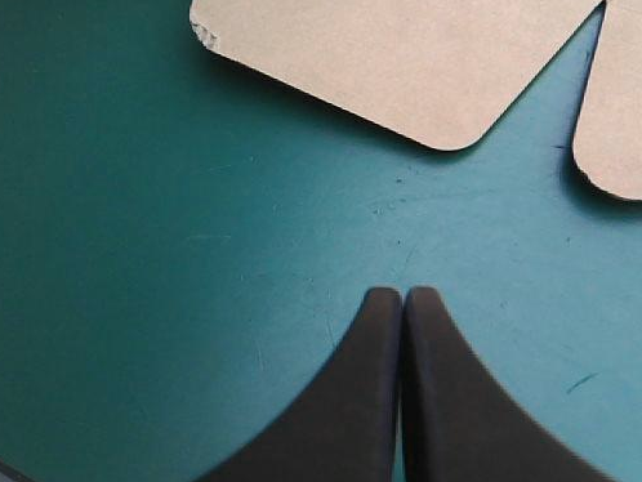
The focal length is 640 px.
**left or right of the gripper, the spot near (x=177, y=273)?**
left

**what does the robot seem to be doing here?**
it's hard to tell, but the gripper is over the surface with nothing visibly held, maybe about to reach for one of the flat pieces.

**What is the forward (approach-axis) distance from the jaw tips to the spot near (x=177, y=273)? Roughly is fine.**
100 millimeters

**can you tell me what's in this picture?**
a dark gripper points over a scuffed teal-green surface, with two flat tan pieces with rounded corners near the top.

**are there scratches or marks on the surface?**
yes, there are several small dark marks and scratches on it.

